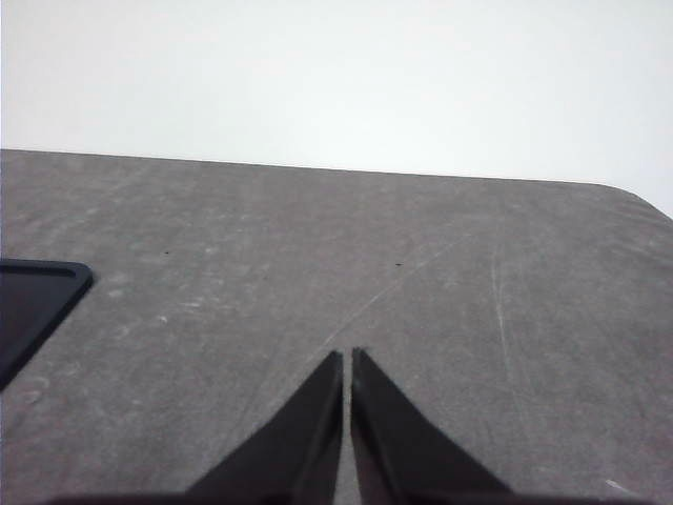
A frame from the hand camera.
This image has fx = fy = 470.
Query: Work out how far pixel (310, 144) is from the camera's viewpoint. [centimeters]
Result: From where the picture was taken, pixel (310, 144) is about 70.8 centimeters away.
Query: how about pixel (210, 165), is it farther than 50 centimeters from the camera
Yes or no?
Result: yes
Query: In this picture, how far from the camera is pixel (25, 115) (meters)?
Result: The depth of pixel (25, 115) is 0.684 meters.
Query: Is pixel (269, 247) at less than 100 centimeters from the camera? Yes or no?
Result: yes
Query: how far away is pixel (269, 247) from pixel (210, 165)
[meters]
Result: The estimated distance from pixel (269, 247) to pixel (210, 165) is 0.277 meters.
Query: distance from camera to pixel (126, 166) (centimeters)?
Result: Looking through the camera, pixel (126, 166) is about 67.2 centimeters away.
